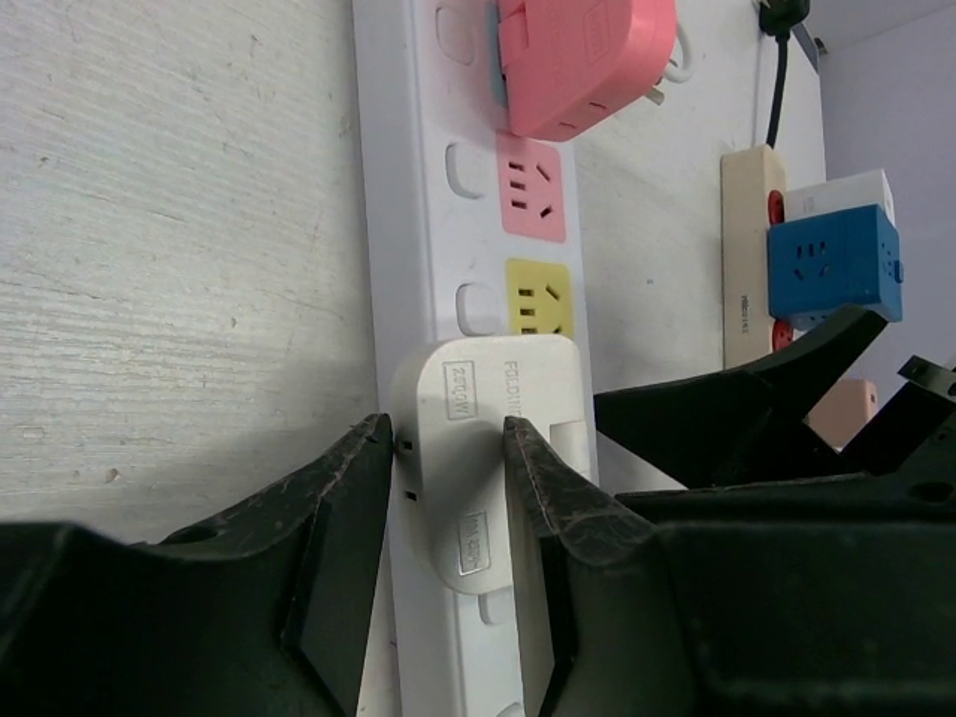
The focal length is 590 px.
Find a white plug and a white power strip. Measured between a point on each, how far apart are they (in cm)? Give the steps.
White plug: at (456, 389), depth ≈ 14.6 cm
White power strip: at (453, 277), depth ≈ 16.7 cm
Difference across the image ≈ 3.1 cm
Depth difference = 16.7 - 14.6 = 2.1 cm
Straight-line distance = sqrt(difference across the image^2 + depth difference^2) = sqrt(3.1^2 + 2.1^2) = 3.7 cm
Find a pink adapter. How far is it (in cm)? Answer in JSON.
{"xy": [578, 59], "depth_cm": 16.1}
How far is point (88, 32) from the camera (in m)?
0.133
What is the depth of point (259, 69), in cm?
16.2
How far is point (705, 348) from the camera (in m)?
0.364
